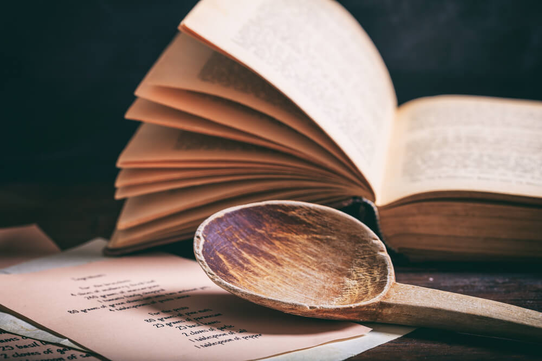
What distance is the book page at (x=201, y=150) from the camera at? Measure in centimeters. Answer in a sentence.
The book page at (x=201, y=150) appears at a camera distance of 41.8 centimeters.
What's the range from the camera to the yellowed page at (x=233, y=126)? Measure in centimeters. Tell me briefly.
The yellowed page at (x=233, y=126) sits 40.4 centimeters from the camera.
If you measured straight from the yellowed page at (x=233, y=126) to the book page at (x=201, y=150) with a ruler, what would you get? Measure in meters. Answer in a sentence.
The Euclidean distance from the yellowed page at (x=233, y=126) to the book page at (x=201, y=150) measures 0.024 meters.
